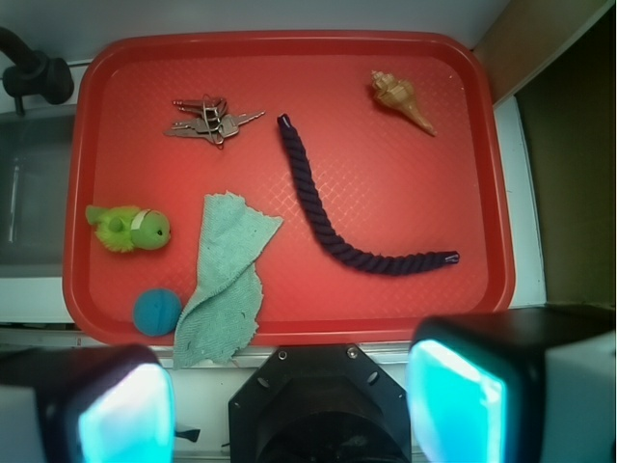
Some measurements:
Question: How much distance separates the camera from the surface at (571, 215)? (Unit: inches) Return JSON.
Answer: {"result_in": 10.2}

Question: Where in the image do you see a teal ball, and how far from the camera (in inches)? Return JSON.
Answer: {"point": [156, 312], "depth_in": 10.1}

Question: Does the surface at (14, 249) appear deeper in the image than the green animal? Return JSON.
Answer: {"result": true}

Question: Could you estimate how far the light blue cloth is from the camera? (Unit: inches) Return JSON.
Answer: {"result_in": 10.9}

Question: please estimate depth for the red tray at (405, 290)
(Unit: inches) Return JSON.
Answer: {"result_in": 11.2}

